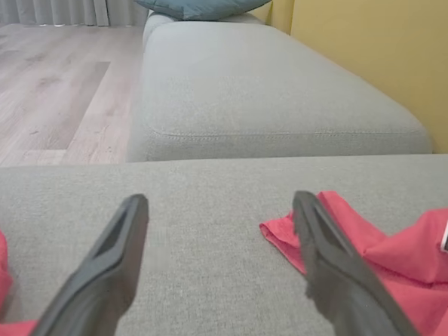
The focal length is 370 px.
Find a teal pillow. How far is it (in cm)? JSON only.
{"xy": [196, 0], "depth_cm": 159.6}
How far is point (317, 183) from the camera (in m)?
0.405
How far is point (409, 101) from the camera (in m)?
0.810
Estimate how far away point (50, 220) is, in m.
0.337
